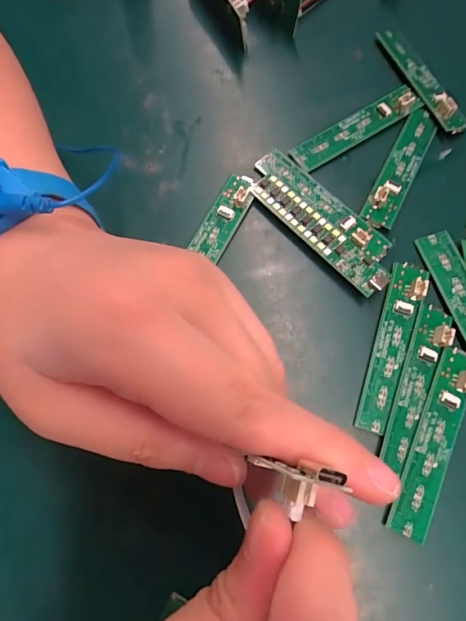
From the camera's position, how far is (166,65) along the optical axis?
0.242 meters

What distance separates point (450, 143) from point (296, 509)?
221 mm

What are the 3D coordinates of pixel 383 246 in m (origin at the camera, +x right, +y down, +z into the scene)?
(0.077, -0.033, 0.197)

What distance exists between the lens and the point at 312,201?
205 millimetres

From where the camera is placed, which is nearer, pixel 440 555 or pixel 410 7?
pixel 440 555

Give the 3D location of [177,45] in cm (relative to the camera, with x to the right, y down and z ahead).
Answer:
(-3.6, -17.2, 25.0)

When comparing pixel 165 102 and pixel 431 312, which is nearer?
pixel 431 312

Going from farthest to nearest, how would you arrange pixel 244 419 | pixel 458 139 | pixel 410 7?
1. pixel 410 7
2. pixel 458 139
3. pixel 244 419

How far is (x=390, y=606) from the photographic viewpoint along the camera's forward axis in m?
0.153

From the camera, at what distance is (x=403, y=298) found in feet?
0.617

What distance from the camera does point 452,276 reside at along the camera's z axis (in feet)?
0.628

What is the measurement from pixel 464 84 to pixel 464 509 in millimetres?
292

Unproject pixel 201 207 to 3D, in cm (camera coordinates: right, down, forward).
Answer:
(-1.7, -5.4, 20.3)

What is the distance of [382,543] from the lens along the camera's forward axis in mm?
160

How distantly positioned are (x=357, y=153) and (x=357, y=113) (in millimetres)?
24

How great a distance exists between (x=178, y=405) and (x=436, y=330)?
14.3cm

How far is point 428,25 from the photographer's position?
260 mm

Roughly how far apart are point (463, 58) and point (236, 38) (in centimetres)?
16.8

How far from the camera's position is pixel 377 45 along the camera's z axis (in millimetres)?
250

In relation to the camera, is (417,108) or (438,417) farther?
(417,108)

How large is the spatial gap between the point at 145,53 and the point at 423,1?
0.182 meters

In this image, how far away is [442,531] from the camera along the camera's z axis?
6.38 inches

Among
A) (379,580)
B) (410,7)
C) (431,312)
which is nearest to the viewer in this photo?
(379,580)
